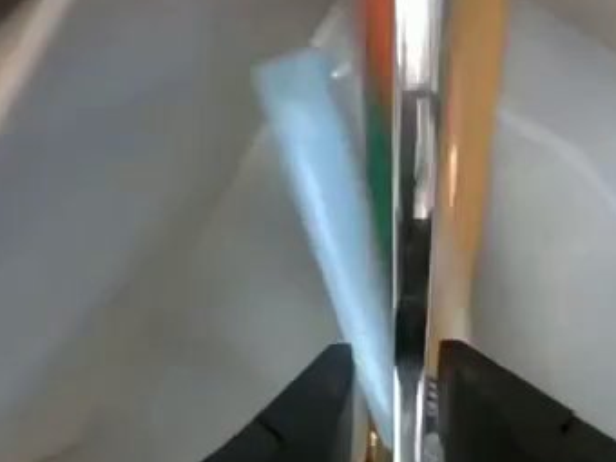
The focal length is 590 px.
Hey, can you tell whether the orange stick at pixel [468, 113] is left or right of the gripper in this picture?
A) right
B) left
A
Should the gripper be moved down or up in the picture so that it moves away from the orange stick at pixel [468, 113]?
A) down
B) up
A
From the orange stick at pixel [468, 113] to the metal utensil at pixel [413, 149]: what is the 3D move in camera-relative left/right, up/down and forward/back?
1.5 centimeters to the left, 1.2 centimeters down, 1.8 centimeters back
